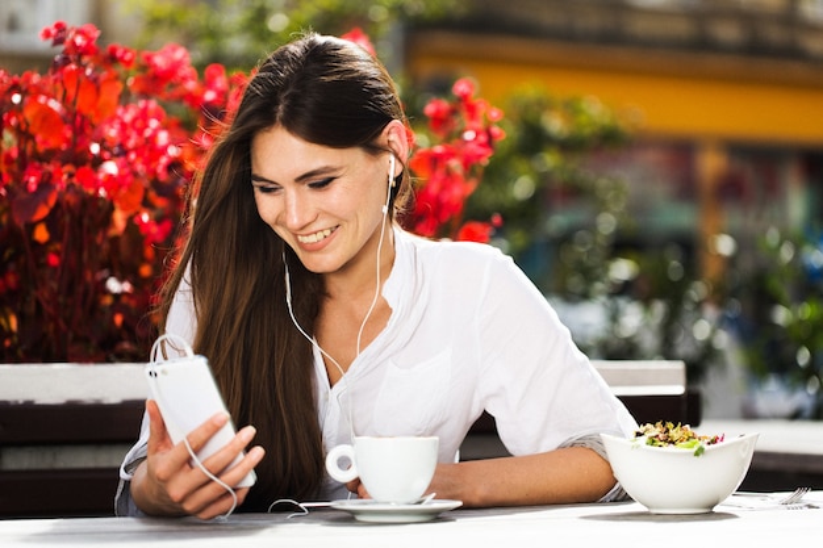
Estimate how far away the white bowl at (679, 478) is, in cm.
363.8
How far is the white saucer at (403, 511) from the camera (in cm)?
350.3
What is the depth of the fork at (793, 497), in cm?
391.1
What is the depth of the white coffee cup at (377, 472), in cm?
352.2
